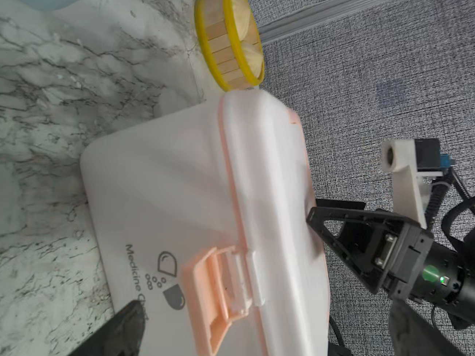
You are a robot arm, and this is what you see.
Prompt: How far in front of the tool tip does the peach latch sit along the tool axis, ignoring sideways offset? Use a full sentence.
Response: The axial distance from the jaws to the peach latch is 3.4 cm.

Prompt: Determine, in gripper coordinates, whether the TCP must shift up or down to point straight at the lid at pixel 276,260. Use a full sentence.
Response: In the end effector's frame, pointing straight at the lid at pixel 276,260 requires the gripper to move down.

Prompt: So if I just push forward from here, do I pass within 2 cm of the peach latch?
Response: no

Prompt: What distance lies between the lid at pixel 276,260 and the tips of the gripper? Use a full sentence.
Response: From the end effector fingertips to the lid at pixel 276,260 it is 5.3 cm.

